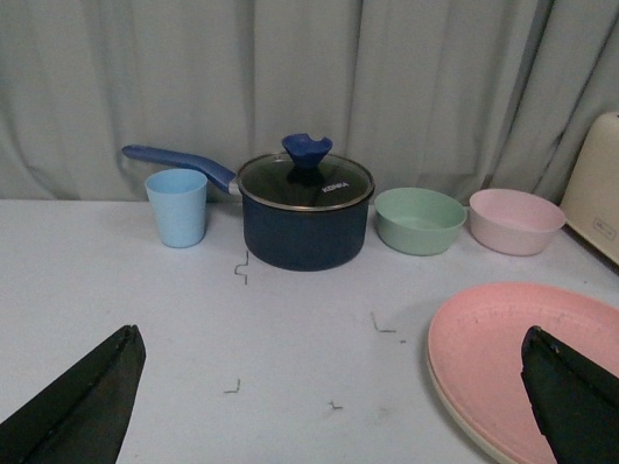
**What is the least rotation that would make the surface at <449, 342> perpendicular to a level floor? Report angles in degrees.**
61 deg.

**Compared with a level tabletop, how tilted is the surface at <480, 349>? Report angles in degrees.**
8 deg.

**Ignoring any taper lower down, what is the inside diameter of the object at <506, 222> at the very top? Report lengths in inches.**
4.5 inches.

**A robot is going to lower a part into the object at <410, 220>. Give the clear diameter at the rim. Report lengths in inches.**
4.4 inches.

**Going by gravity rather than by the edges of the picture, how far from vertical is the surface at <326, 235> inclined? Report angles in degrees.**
7 deg.

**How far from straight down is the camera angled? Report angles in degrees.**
59 deg.

